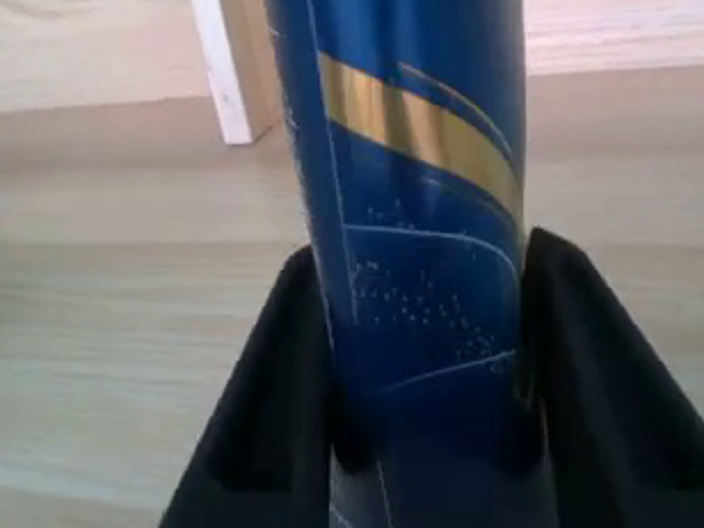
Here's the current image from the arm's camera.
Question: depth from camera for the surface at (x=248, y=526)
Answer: 74 mm

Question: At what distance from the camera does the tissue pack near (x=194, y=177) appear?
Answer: I'd need a view that shows the tissue pack, and this one doesn't.

